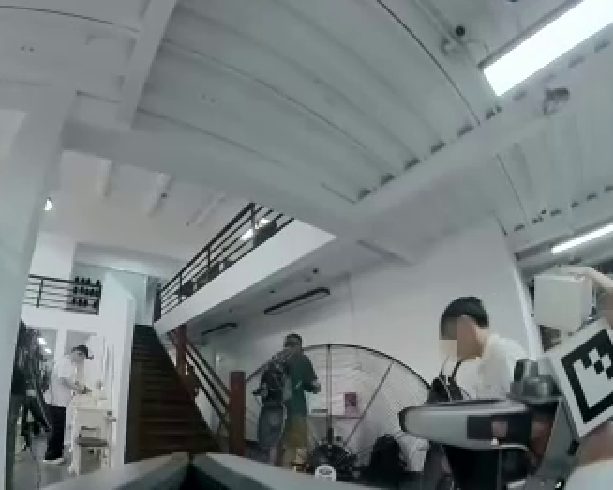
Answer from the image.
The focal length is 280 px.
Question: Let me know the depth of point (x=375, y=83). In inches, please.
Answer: Around 67.5 in.

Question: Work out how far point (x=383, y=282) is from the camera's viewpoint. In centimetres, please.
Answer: Around 373.2 cm.

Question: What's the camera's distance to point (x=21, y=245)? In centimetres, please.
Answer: Around 71.9 cm.

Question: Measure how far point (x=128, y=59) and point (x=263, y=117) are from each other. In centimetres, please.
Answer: Around 83.7 cm.

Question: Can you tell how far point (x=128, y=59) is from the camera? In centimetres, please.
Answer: Around 119.9 cm.

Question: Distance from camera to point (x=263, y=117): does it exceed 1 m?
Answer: Yes.

